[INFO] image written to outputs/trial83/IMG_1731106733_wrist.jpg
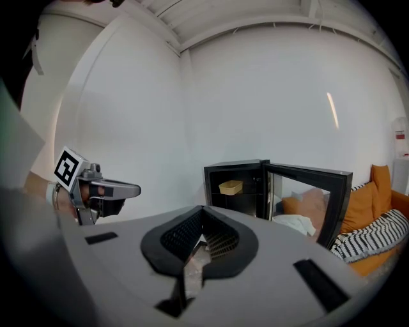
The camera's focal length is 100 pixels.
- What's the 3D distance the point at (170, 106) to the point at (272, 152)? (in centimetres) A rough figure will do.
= 105
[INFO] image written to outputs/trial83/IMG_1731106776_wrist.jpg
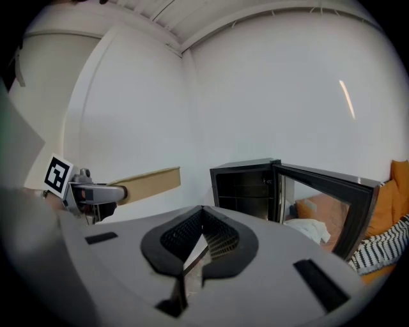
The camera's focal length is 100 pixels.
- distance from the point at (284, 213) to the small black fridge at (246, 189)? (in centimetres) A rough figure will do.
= 37
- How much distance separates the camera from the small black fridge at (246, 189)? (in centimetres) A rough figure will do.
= 72
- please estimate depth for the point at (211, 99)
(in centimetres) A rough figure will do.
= 90
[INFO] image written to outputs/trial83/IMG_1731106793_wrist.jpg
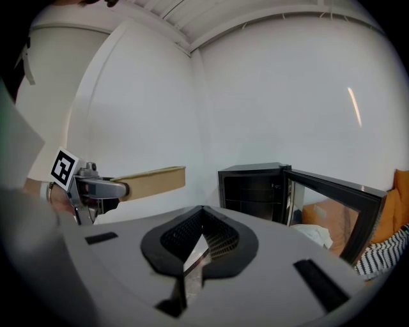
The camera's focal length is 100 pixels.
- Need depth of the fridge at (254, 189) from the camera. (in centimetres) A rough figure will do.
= 69
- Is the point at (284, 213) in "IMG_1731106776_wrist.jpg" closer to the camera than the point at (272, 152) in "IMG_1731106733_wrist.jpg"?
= Yes
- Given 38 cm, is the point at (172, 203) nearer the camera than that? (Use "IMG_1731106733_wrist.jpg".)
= No
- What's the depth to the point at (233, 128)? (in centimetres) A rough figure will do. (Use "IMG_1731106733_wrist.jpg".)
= 85
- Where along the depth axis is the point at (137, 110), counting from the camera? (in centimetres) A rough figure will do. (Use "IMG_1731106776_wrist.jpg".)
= 58
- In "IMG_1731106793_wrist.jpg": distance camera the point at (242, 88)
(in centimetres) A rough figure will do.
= 75
